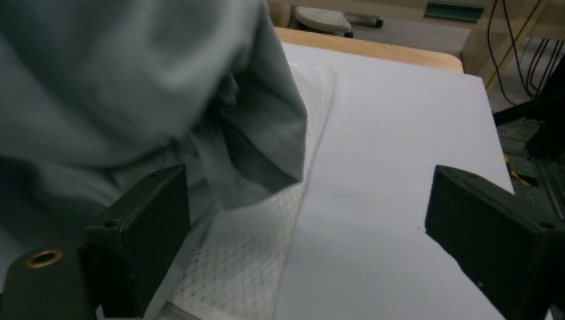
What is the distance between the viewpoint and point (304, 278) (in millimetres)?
181

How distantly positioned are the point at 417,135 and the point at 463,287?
0.477ft

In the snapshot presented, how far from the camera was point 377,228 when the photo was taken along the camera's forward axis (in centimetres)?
20.5

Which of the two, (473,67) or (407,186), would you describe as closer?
(407,186)

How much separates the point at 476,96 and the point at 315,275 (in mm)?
286

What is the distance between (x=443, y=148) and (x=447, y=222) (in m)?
0.201

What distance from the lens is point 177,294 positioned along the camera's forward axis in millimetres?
171

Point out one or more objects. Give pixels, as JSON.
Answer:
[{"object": "sheer mesh bag", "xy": [267, 255]}]

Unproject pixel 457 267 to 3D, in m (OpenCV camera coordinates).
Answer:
(0.113, 0.069, 0.184)

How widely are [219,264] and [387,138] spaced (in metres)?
0.188

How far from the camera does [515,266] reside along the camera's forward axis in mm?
66

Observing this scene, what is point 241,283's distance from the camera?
17.6 centimetres

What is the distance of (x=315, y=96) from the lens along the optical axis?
305mm

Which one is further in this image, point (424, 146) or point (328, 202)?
point (424, 146)

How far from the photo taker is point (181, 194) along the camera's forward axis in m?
0.093

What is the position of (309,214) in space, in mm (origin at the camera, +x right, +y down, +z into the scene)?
(20, 40, 214)

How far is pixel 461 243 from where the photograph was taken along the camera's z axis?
83 millimetres

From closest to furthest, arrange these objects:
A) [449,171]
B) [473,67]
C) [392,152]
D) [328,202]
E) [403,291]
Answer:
[449,171] < [403,291] < [328,202] < [392,152] < [473,67]
